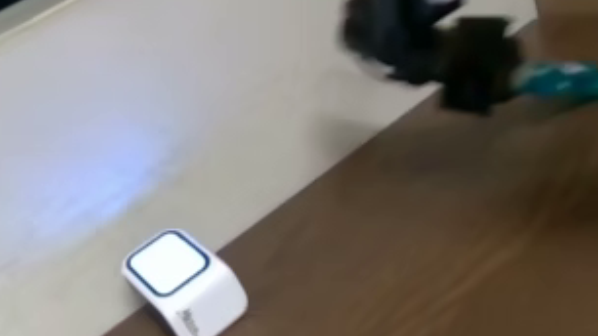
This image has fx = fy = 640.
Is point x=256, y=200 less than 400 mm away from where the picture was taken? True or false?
false
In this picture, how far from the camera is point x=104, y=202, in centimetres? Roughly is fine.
From the lens, point x=104, y=202 is about 72 cm away.
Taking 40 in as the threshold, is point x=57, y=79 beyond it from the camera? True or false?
false
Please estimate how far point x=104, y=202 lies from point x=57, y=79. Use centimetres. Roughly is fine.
The segment joining point x=104, y=202 and point x=57, y=79 has a length of 15 cm.
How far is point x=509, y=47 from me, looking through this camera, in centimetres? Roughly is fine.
In camera coordinates, point x=509, y=47 has a depth of 70 cm.
